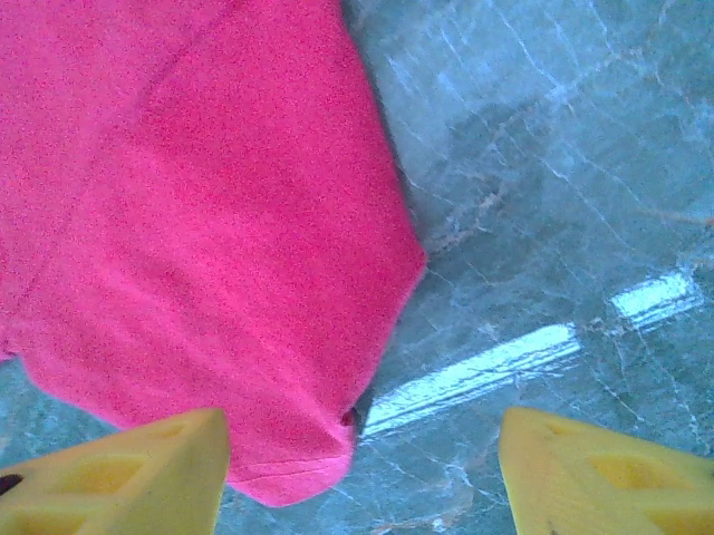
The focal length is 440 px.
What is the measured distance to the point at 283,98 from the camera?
134 mm

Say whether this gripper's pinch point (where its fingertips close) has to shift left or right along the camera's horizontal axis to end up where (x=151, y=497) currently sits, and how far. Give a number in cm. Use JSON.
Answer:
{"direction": "left", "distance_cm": 3.1}

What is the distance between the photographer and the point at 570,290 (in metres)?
0.131

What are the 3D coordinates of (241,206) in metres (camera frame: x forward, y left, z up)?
(0.145, 0.040, 0.019)

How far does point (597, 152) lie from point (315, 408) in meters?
0.122

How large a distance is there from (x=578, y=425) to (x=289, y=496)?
0.436ft

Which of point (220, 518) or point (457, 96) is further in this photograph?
point (220, 518)

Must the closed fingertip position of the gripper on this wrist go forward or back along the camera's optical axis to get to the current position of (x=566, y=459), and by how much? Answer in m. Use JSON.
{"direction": "back", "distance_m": 0.025}

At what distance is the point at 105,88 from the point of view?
0.156 metres

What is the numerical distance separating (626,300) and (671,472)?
74mm

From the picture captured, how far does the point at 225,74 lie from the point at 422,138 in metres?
0.066

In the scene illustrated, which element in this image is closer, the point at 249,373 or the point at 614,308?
the point at 614,308

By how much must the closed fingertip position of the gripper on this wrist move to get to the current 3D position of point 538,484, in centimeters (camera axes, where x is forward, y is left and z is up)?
(-1.8, -3.0, -0.3)

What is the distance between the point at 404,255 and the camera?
138 mm

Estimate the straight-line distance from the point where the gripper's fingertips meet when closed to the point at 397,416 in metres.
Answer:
0.071

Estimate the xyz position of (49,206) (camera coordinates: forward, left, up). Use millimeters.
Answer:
(174, 126, 23)

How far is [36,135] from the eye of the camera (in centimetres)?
16.9

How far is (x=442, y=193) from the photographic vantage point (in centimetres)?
13.4

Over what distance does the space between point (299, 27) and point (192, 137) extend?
0.050m

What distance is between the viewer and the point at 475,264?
137 millimetres

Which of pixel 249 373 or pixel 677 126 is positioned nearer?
pixel 677 126

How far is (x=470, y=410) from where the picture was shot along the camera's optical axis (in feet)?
0.496

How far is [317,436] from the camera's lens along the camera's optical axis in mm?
161

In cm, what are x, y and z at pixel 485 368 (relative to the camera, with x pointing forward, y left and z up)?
(14.5, -4.2, -3.5)

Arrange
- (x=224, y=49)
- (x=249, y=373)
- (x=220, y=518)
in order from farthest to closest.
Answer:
(x=220, y=518)
(x=249, y=373)
(x=224, y=49)

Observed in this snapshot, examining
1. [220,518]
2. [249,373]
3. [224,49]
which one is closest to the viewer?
[224,49]

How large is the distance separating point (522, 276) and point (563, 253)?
0.014 metres
